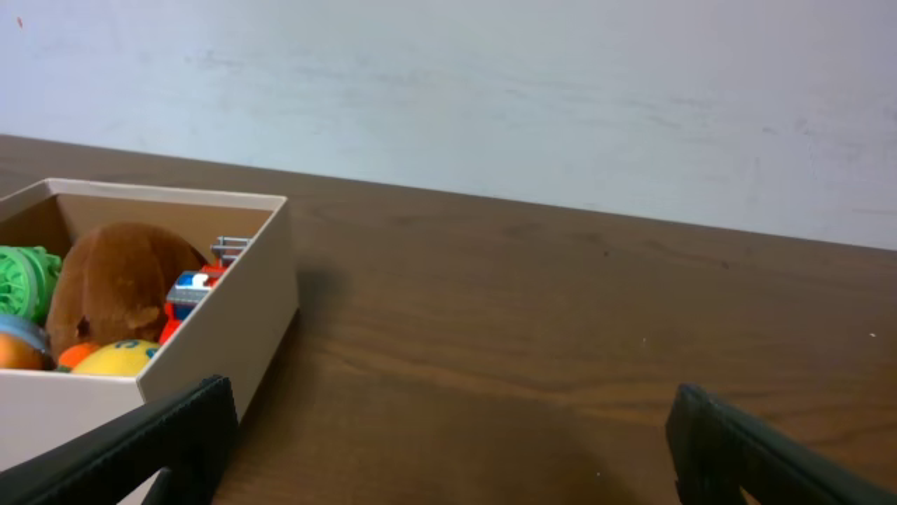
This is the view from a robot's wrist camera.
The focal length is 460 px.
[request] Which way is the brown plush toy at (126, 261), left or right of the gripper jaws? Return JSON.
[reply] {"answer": "left"}
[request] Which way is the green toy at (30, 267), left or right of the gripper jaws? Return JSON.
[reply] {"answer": "left"}
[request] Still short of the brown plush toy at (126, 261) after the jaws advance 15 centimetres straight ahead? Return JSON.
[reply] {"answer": true}
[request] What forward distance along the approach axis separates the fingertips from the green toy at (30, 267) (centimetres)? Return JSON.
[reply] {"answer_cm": 17.3}
